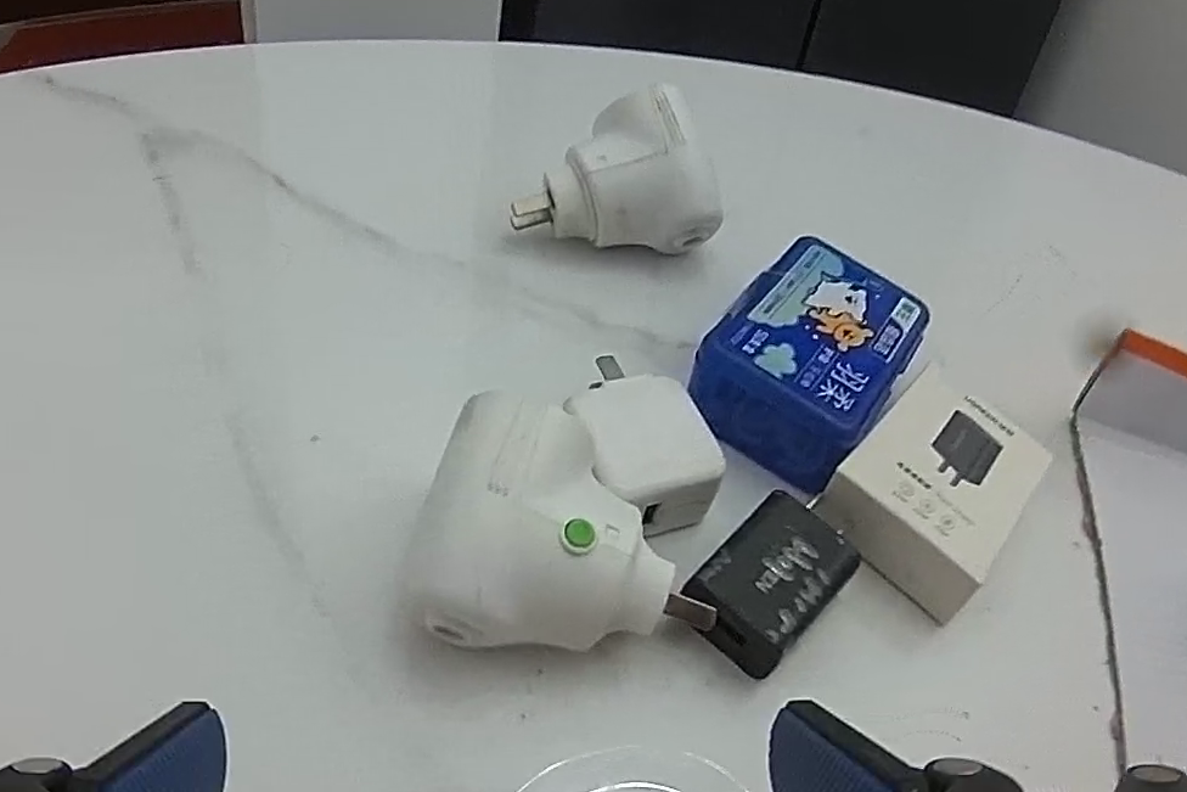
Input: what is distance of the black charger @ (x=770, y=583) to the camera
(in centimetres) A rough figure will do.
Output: The black charger @ (x=770, y=583) sits about 25 cm away.
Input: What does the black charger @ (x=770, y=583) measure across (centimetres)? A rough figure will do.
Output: Best guess: 3 cm.
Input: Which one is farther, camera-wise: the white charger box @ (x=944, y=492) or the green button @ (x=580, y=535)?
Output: I'd go with the white charger box.
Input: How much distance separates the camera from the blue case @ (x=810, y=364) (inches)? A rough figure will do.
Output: Approximately 11 in.
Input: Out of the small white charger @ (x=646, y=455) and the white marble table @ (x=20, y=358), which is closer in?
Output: The small white charger, by the look of it.
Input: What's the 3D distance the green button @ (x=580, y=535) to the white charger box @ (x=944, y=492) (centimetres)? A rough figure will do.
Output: About 13 cm, straight-line.
